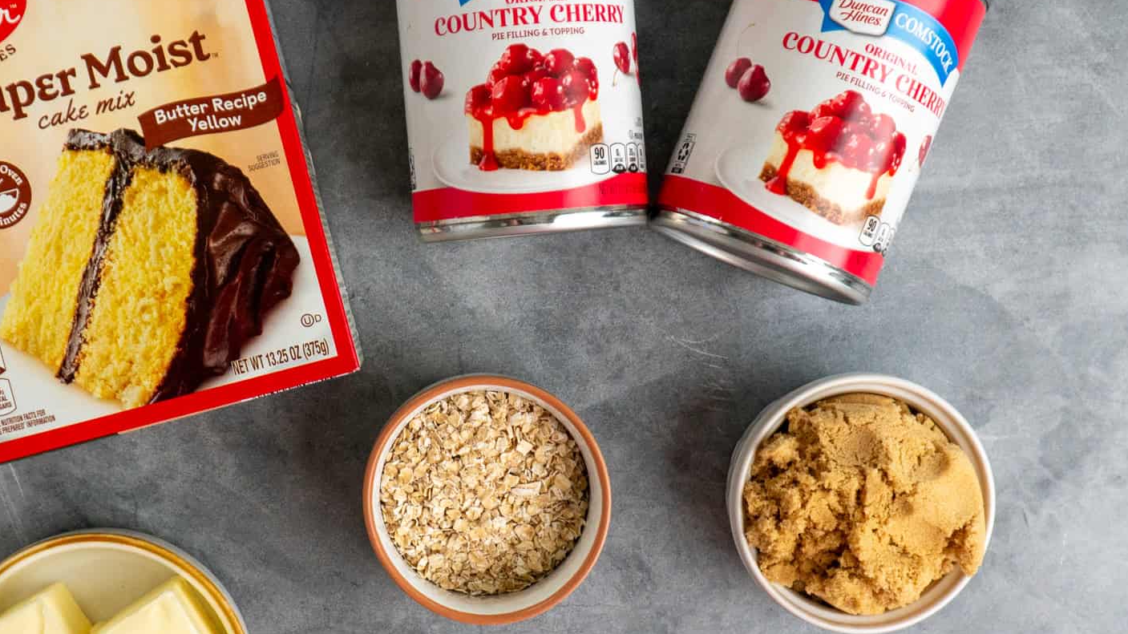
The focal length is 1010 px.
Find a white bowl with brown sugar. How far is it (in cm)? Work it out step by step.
Position in the image: (828, 506)
Opposite edges: (733, 521), (995, 492)
Span in the image = sqrt((995 - 733)^2 + (521 - 492)^2) = 264 px
Actual span: about 9.4 cm
Depth = focal length * actual span / span in the image = 1010 * 9.4 / 264 = 36.0 cm
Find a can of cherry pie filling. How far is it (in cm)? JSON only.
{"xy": [819, 104], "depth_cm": 32.6}
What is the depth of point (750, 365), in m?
0.41
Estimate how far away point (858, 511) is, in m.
0.35
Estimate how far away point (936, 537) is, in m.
0.36
